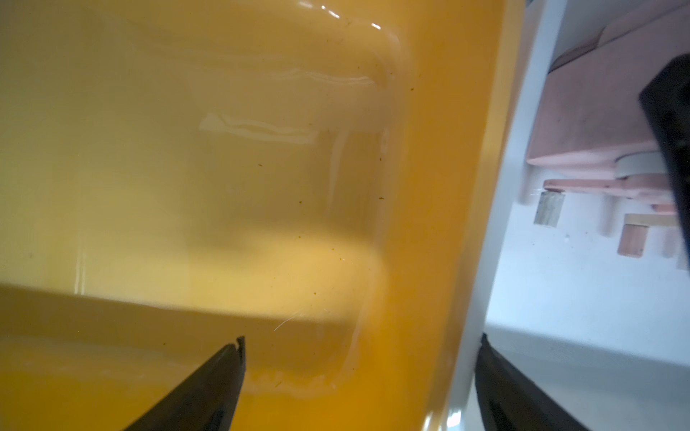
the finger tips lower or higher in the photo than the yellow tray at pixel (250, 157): lower
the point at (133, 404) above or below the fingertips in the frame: below
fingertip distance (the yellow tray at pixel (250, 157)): 110 mm
